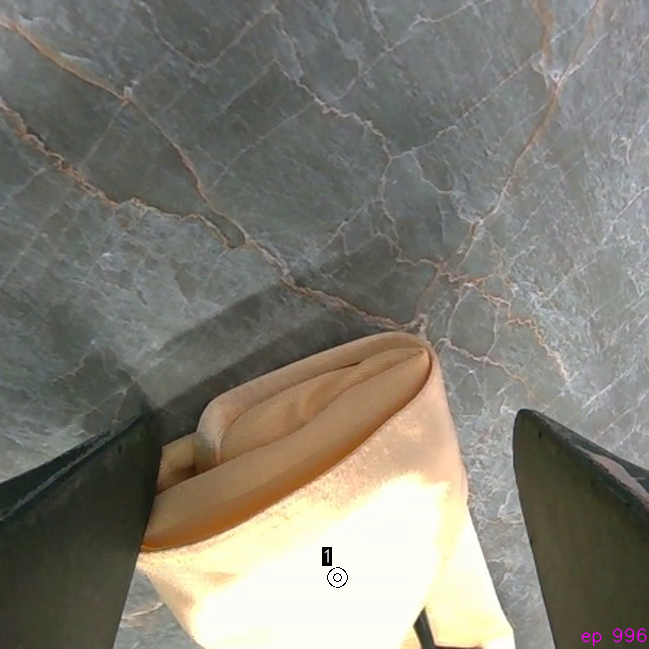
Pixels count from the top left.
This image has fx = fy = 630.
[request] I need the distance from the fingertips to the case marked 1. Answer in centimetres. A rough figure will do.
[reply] 4
